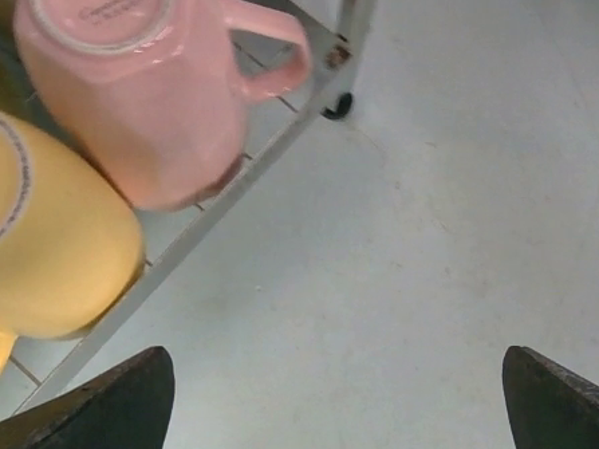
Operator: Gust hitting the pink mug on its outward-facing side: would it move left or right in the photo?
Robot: right
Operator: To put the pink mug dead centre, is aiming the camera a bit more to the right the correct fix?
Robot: no
